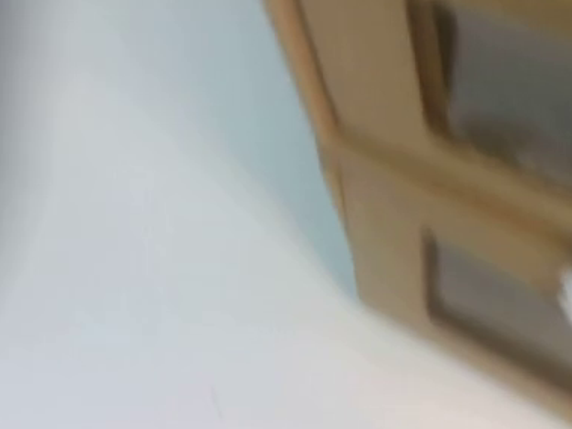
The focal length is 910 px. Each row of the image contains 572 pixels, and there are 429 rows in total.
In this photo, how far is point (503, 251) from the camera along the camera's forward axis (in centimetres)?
35.4

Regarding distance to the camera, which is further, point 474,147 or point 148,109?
point 148,109

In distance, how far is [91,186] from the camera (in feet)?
2.020

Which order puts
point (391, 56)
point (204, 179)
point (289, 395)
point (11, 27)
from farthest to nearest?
point (11, 27), point (204, 179), point (289, 395), point (391, 56)

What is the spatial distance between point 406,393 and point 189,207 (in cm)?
19.2

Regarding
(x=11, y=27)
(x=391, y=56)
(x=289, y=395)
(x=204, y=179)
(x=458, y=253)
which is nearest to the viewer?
(x=391, y=56)

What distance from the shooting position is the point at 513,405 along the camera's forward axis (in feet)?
1.513

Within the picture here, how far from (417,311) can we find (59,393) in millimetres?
218

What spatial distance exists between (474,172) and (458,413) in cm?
18.0

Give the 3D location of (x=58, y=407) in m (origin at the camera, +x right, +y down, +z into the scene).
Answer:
(-0.130, 0.111, 0.528)

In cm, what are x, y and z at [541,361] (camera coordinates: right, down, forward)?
(12.2, 7.0, 42.8)

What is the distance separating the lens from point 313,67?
1.106 ft

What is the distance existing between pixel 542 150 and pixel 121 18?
461 millimetres

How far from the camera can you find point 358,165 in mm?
368

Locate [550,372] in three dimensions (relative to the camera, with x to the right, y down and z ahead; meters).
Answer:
(0.126, 0.075, 0.428)

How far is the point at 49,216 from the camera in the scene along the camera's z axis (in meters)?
0.610

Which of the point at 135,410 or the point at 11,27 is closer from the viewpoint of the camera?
the point at 135,410

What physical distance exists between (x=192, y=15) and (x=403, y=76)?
40.3 cm

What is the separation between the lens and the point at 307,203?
56.4 cm

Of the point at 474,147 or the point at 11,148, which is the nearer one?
the point at 474,147

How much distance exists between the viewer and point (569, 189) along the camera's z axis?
0.314m

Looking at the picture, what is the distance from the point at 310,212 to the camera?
560mm

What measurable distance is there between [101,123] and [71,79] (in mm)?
54
